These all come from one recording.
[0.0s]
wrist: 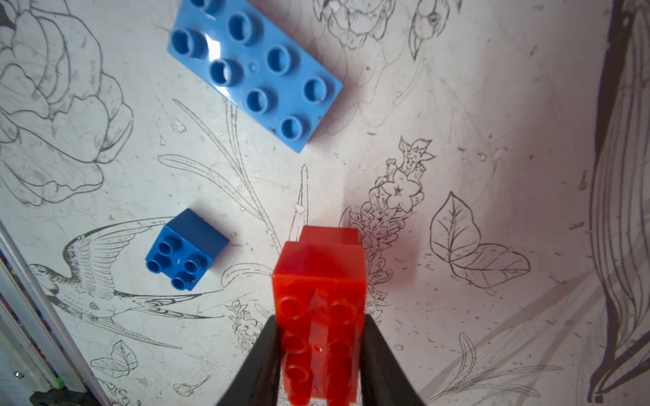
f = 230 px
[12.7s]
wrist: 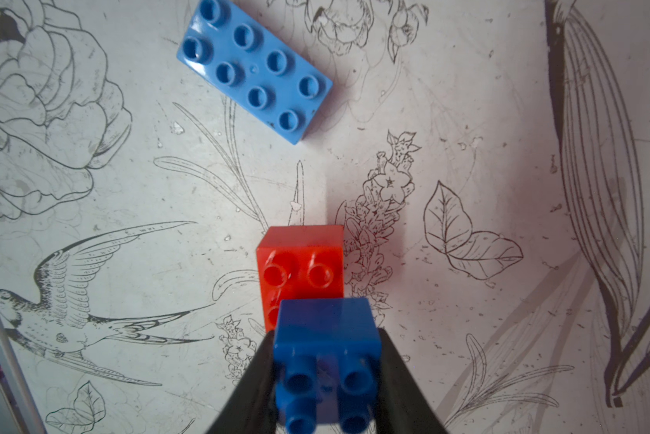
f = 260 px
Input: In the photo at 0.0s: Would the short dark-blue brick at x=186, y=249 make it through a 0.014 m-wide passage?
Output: No.
